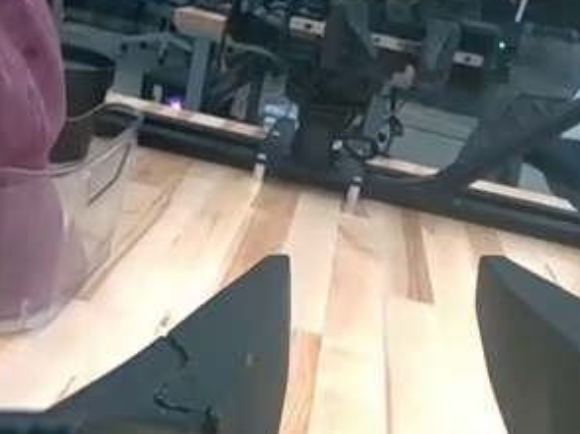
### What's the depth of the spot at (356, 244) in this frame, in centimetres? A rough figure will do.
60 cm.

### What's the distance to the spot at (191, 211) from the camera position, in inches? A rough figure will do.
24 in.

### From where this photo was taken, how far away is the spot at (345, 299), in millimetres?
502 mm.

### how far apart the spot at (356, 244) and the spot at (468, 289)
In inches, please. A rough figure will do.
4 in.

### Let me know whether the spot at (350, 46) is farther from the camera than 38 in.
Nope.

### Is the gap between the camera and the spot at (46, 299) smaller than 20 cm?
Nope.

